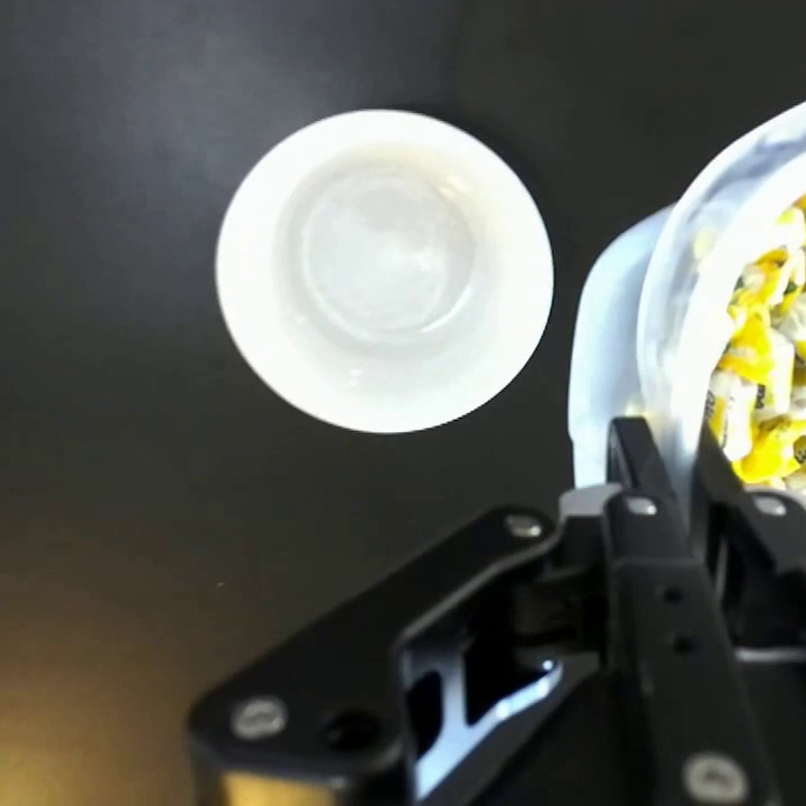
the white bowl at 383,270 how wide 163 millimeters
